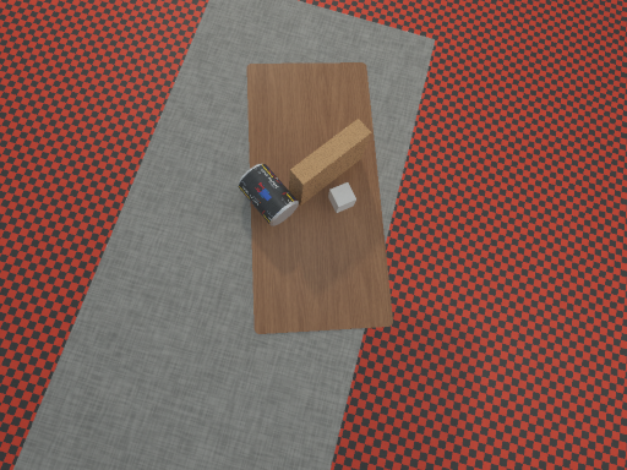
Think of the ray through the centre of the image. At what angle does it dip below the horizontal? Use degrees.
74°.
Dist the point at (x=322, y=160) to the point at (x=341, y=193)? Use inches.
4in.
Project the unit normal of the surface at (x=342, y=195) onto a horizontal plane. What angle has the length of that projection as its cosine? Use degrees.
89°.
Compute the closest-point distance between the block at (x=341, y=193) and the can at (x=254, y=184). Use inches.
3in.
